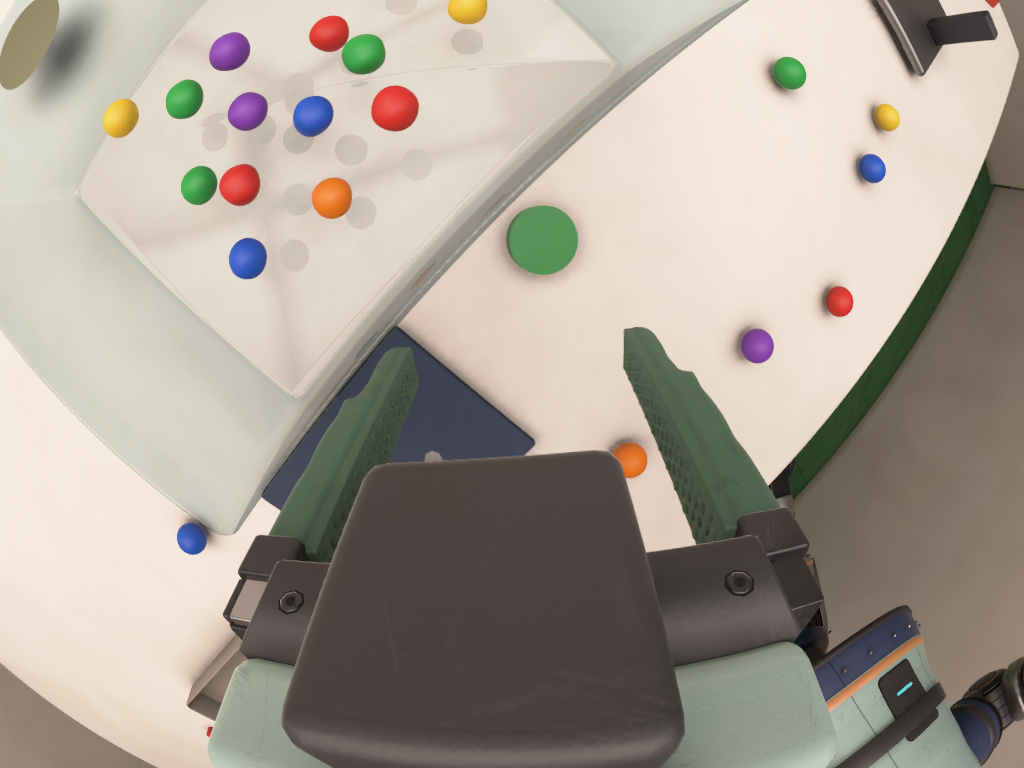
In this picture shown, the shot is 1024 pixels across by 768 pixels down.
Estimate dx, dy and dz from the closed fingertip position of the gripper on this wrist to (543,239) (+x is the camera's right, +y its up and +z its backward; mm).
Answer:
(15, 71, -70)

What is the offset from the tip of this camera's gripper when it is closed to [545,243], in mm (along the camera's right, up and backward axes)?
(16, 69, -71)

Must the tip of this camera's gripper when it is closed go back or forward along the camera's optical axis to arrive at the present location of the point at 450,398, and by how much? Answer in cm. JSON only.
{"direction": "forward", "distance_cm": 9.9}

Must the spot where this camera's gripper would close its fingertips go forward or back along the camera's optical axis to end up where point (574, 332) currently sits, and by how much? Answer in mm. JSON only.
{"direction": "forward", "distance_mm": 106}

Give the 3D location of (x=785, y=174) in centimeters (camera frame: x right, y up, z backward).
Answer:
(20.3, 15.6, -25.7)

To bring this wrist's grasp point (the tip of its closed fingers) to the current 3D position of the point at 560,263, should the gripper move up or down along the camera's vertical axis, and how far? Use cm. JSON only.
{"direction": "up", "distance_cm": 5.8}

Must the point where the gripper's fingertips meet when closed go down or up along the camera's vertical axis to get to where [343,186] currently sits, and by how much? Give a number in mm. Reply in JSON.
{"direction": "up", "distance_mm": 78}

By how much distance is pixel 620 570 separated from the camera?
0.035m

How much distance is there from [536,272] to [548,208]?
0.037 metres

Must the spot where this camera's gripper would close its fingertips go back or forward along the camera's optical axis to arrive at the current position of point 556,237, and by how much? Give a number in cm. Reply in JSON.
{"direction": "forward", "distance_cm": 7.1}

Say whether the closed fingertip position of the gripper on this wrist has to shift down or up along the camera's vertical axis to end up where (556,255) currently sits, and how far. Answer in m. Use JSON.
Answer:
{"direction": "up", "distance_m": 0.063}

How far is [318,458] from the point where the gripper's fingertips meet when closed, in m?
0.087

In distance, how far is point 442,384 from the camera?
263mm

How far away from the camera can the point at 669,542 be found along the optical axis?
0.361 meters

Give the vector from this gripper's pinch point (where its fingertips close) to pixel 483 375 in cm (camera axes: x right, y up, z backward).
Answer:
(-2.0, -0.5, -10.6)

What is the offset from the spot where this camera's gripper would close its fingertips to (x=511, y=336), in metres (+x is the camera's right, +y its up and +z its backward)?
(-0.003, 0.018, -0.100)

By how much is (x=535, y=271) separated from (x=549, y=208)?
0.122 ft

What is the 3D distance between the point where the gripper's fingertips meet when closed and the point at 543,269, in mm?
95

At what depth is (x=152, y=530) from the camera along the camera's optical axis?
0.271 metres

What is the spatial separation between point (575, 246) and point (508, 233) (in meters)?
0.039
